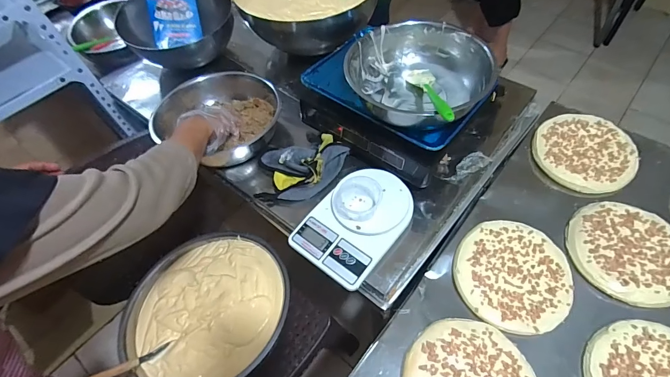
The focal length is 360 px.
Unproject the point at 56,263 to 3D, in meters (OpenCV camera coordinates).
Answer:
(-0.287, 0.078, 0.391)

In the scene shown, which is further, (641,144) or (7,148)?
(7,148)

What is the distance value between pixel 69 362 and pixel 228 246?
0.91 m

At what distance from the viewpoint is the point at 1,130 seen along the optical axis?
186.0 cm

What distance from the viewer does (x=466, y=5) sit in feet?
6.43

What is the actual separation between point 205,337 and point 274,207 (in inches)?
13.57

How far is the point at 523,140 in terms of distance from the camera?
791mm

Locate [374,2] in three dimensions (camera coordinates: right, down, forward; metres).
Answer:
(0.096, -0.441, 0.849)

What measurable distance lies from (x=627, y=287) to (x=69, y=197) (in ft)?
2.66

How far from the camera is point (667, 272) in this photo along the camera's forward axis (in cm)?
58.2

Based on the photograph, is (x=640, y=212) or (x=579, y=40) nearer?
(x=640, y=212)

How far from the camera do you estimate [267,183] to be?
78.6 cm

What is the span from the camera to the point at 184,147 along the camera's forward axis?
1.890 feet

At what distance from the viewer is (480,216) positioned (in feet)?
2.30

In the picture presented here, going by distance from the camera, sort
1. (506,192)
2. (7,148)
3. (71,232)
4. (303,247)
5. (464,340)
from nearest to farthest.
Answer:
(71,232)
(464,340)
(303,247)
(506,192)
(7,148)

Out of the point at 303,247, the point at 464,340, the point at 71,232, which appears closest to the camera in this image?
the point at 71,232

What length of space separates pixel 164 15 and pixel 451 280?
934mm

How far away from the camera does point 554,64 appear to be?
1.90m

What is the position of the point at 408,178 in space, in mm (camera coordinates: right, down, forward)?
(140, -18, 666)

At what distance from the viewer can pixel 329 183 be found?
0.71 metres

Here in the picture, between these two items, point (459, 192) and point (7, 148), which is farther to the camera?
point (7, 148)

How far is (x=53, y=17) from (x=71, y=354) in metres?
1.20

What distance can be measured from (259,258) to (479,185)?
1.784 feet
